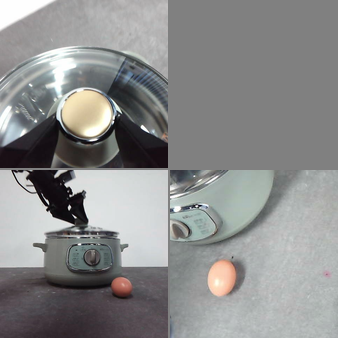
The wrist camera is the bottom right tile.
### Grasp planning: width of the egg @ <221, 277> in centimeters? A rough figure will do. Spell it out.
four centimetres

